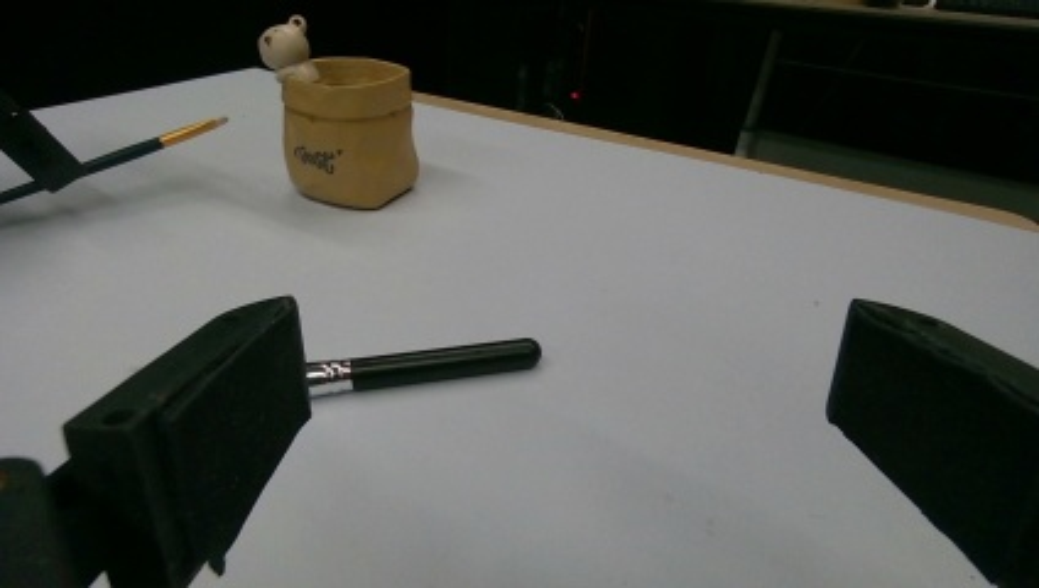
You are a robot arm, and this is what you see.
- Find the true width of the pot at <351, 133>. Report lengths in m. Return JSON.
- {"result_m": 0.078}
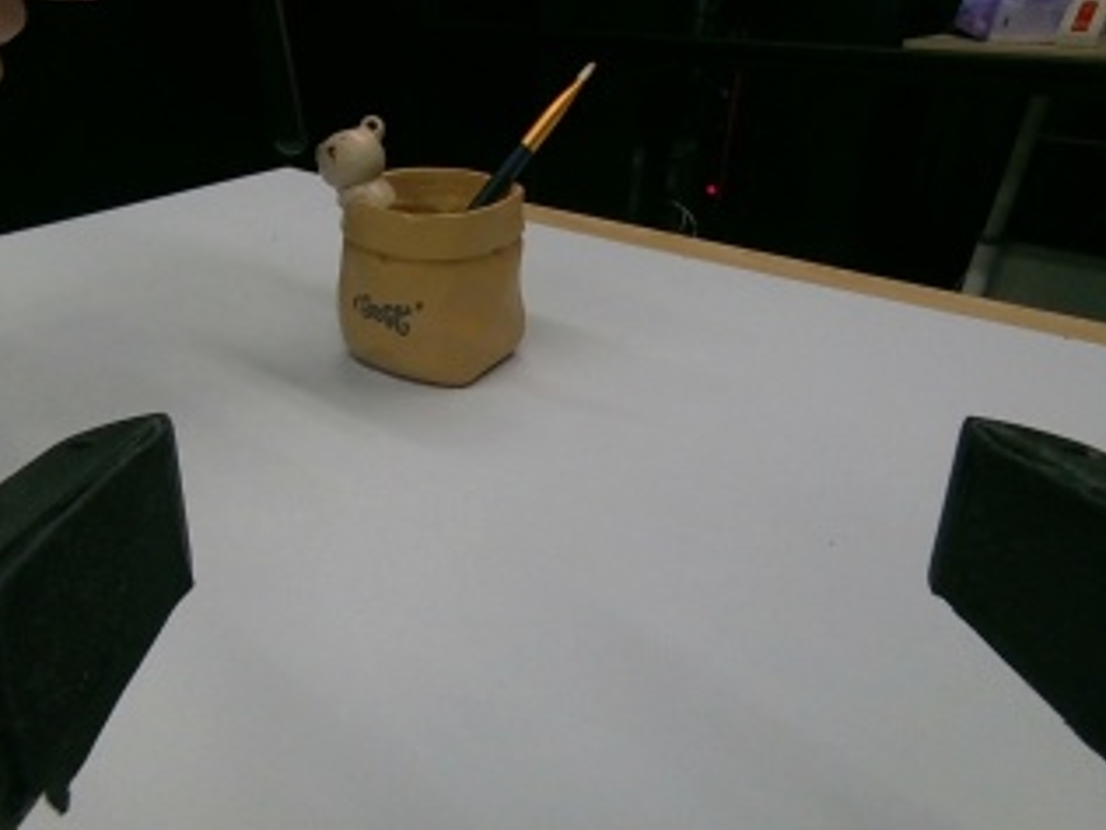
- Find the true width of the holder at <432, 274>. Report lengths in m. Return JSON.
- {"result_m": 0.077}
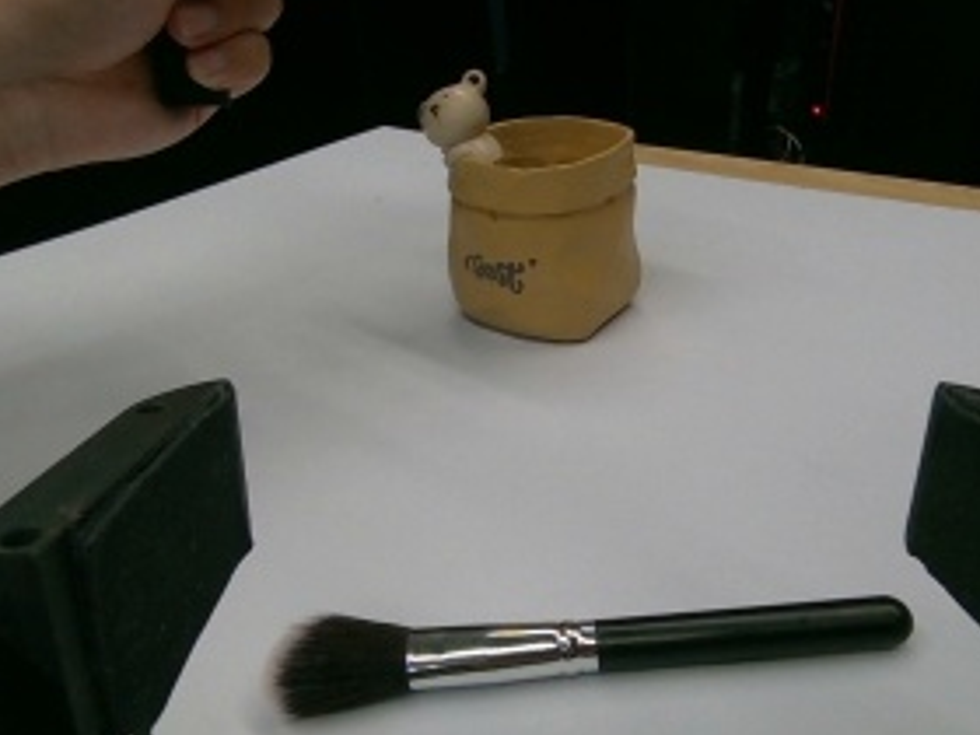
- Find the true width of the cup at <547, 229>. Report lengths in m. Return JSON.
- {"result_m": 0.076}
